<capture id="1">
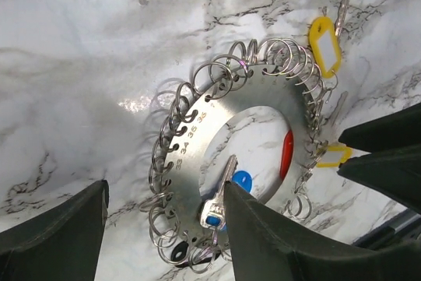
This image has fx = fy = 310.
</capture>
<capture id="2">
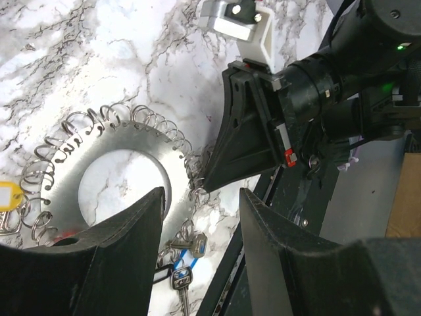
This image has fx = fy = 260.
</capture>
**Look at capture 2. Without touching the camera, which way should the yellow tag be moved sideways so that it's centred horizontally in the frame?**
right

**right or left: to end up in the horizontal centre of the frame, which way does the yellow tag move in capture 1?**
left

